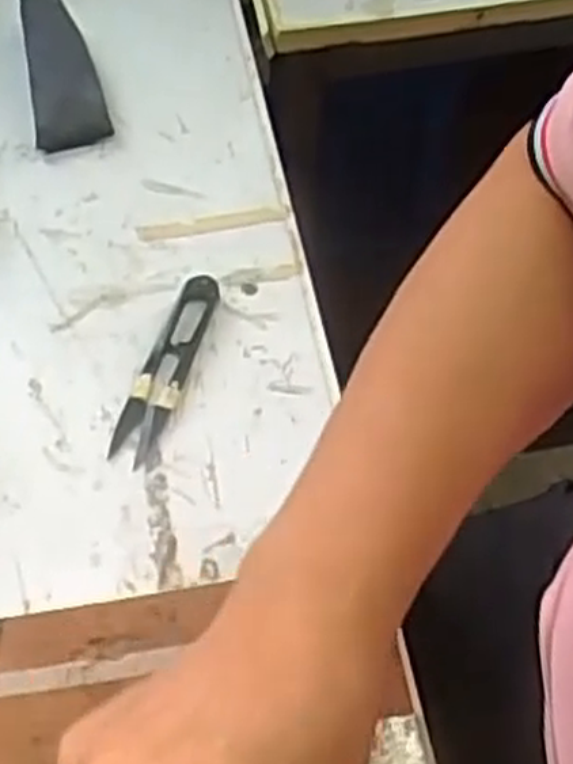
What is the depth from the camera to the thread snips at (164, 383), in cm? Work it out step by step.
Opposite edges: (215, 279), (133, 464)
Physical size across the view ≈ 9.6 cm
Apparent size = sqrt((215 - 133)^2 + (464 - 279)^2) = 202 px
Focal length ≈ 1070 px
Distance from the camera = focal length * physical size / apparent size = 1070 * 9.6 / 202 = 50.9 cm
